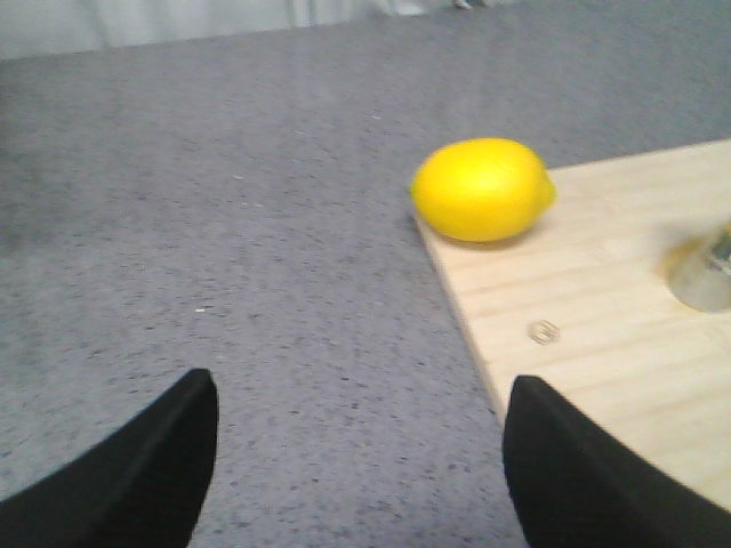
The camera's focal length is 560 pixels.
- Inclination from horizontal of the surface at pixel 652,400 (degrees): 1 degree
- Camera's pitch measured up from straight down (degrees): 40 degrees
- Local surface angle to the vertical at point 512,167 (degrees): 67 degrees
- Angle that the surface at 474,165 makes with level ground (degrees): 24 degrees
